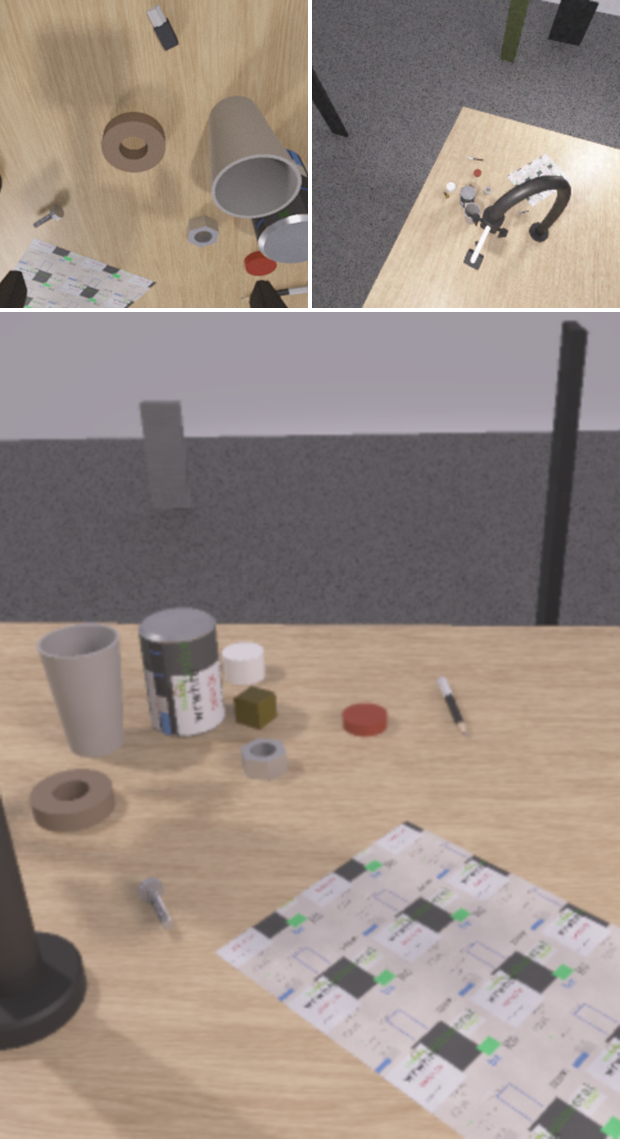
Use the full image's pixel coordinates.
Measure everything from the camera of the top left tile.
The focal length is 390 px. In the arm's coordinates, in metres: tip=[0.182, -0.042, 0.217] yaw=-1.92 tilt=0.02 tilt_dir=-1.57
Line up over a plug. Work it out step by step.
Plug: pixel (162, 28)
Where the gripper would land: (142, 14)
Error right in the picture: about 0.018 m
Error up in the picture: about -0.008 m
Picture right, in the arm's axes = (cos(yaw), sin(yaw)) = (cos(-1.92), sin(-1.92)) = (-0.342, -0.940)
Picture up, in the arm's axes = (-sin(yaw), cos(yaw)) = (0.940, -0.342)
Move = error right * picture right + error up * picture up = 0.018 * (-0.342, -0.940) + (-0.008) * (0.940, -0.342) = (-0.014, -0.014) m
Target = tip + move = (0.182, -0.042) + (-0.014, -0.014) = (0.168, -0.056) m
Distance to move = sqrt((-0.014)^2 + (-0.014)^2) = 0.01980 m
Already lined up (within 0.02 m)? 0.01980 < 0.02, so yes
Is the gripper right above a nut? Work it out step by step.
Nut: pixel (202, 225)
Where the gripper would land: (142, 14)
Error right in the picture: about 0.085 m
Error up in the picture: about -0.263 m
Picture right, in the arm's axes = (cos(yaw), sin(yaw)) = (cos(-1.92), sin(-1.92)) = (-0.342, -0.940)
Picture up, in the arm's axes = (-sin(yaw), cos(yaw)) = (0.940, -0.342)
Move = error right * picture right + error up * picture up = 0.085 * (-0.342, -0.940) + (-0.263) * (0.940, -0.342) = (-0.276, 0.010) m
Target = tip + move = (0.182, -0.042) + (-0.276, 0.010) = (-0.094, -0.032) m
Distance to move = sqrt((-0.276)^2 + 0.010^2) = 0.276 m
Lined up (within 0.02 m)? 0.276 >= 0.02, so no
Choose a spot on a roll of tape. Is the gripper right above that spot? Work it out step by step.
Roll of tape: pixel (133, 128)
Where the gripper would land: (142, 14)
Error right in the picture: about -0.006 m
Error up in the picture: about -0.111 m
Picture right, in the arm's axes = (cos(yaw), sin(yaw)) = (cos(-1.92), sin(-1.92)) = (-0.342, -0.940)
Picture up, in the arm's axes = (-sin(yaw), cos(yaw)) = (0.940, -0.342)
Move = error right * picture right + error up * picture up = -0.006 * (-0.342, -0.940) + (-0.111) * (0.940, -0.342) = (-0.102, 0.044) m
Target = tip + move = (0.182, -0.042) + (-0.102, 0.044) = (0.080, 0.002) m
Distance to move = sqrt((-0.102)^2 + 0.044^2) = 0.111 m
Lined up (within 0.02 m)? 0.111 >= 0.02, so no
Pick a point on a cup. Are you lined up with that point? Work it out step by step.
Cup: pixel (251, 177)
Where the gripper would land: (142, 14)
Error right in the picture: about 0.112 m
Error up in the picture: about -0.134 m
Picture right, in the arm's axes = (cos(yaw), sin(yaw)) = (cos(-1.92), sin(-1.92)) = (-0.342, -0.940)
Picture up, in the arm's axes = (-sin(yaw), cos(yaw)) = (0.940, -0.342)
Move = error right * picture right + error up * picture up = 0.112 * (-0.342, -0.940) + (-0.134) * (0.940, -0.342) = (-0.164, -0.059) m
Target = tip + move = (0.182, -0.042) + (-0.164, -0.059) = (0.018, -0.101) m
Distance to move = sqrt((-0.164)^2 + (-0.059)^2) = 0.174 m
Lined up (within 0.02 m)? 0.174 >= 0.02, so no
